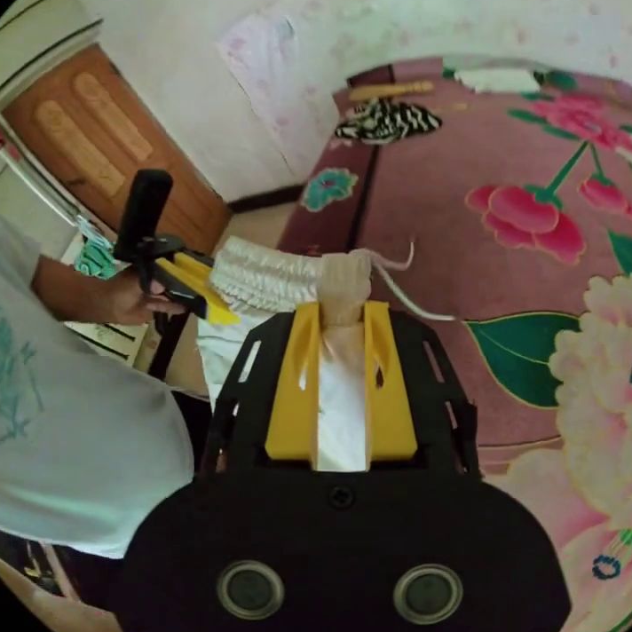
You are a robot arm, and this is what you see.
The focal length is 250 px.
Ranking point (443, 211) and point (364, 169) by distance from the camera, which comes out farther?
point (364, 169)
Is it more than 260 mm from the camera to point (458, 283)?
Yes
From the viewpoint of this shot, is point (278, 181) under 5000 mm away?
Yes
Please identify which of point (515, 154) and point (546, 209) is nearest the camera.
point (546, 209)
What's the distance to point (513, 285) from the camera position? [millimetres] Roughly is fine. Just the number.
355
